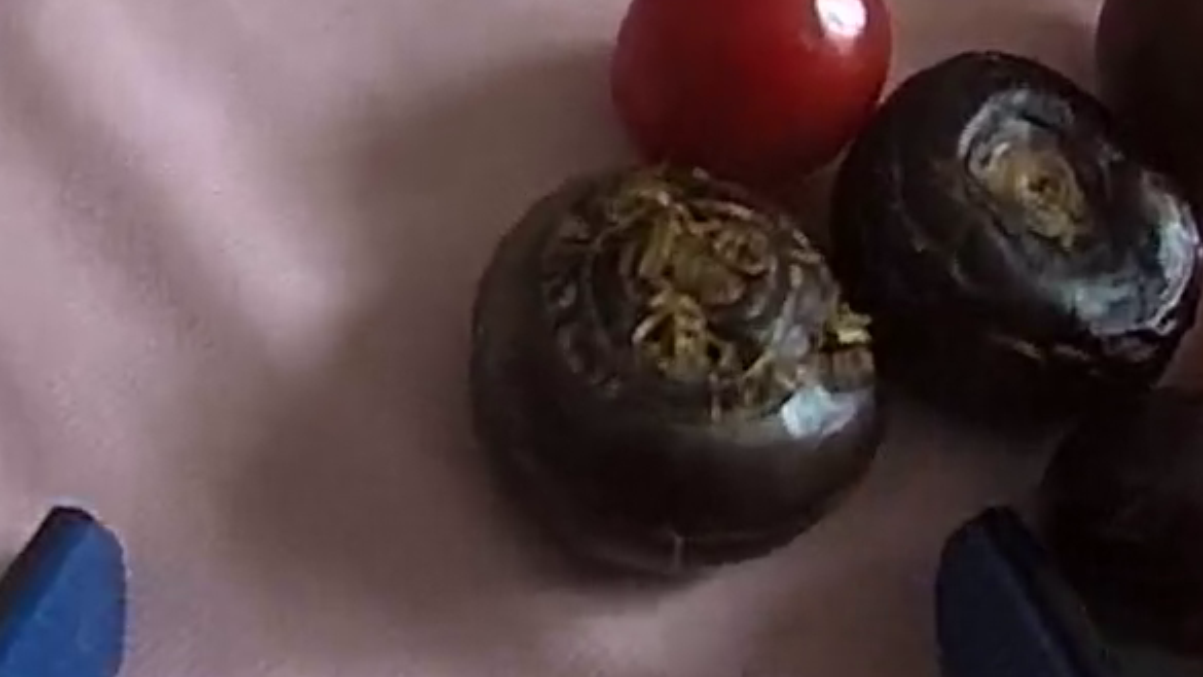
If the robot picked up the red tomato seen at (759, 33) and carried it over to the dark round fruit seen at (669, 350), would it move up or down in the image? down
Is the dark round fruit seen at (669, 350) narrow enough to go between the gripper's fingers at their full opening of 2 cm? no
